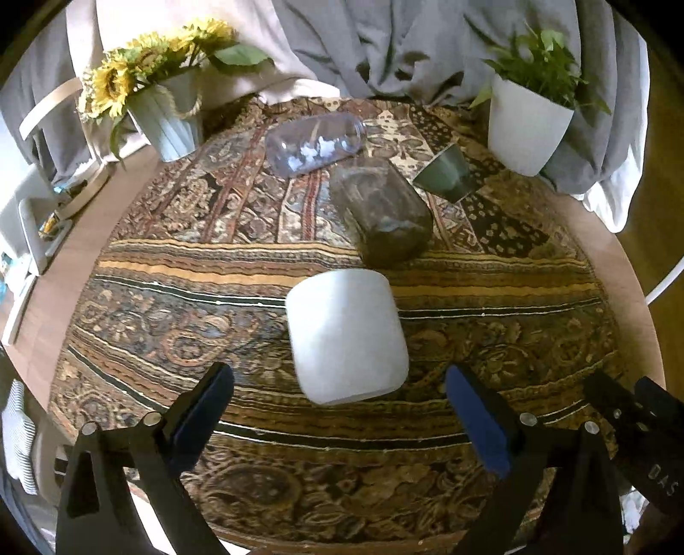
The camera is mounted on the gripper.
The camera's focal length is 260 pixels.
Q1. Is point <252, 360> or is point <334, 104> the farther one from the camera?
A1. Point <334, 104> is further away.

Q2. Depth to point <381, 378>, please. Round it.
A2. 5 inches from the camera.

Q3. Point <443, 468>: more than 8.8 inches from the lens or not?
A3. No.

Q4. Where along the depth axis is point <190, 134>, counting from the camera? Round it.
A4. Approximately 14 inches.

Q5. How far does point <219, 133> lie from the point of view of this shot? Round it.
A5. It's roughly 17 inches from the lens.

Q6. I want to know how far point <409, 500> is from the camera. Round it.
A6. It's 5 inches away.

